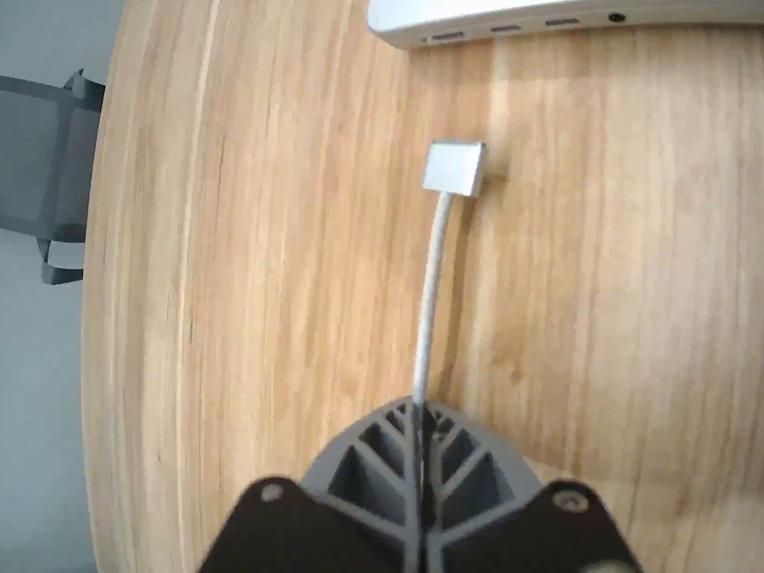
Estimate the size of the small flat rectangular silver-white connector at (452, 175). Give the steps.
Real span ≈ 1.3 cm
Opposite edges: (450, 194), (458, 142)
Span in the image = sqrt((458 - 450)^2 + (194 - 142)^2) = 53 px
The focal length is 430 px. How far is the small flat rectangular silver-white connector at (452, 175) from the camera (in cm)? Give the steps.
Distance from the camera = focal length * real span / span in the image = 430 * 1.3 / 53 = 10.5 cm
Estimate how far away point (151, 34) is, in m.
0.322
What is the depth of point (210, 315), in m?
0.215
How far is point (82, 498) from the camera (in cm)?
145.2
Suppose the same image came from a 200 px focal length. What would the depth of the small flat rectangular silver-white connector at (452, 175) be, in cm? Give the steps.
Distance from the camera = focal length * real span / span in the image = 200 * 1.3 / 53 = 4.9 cm
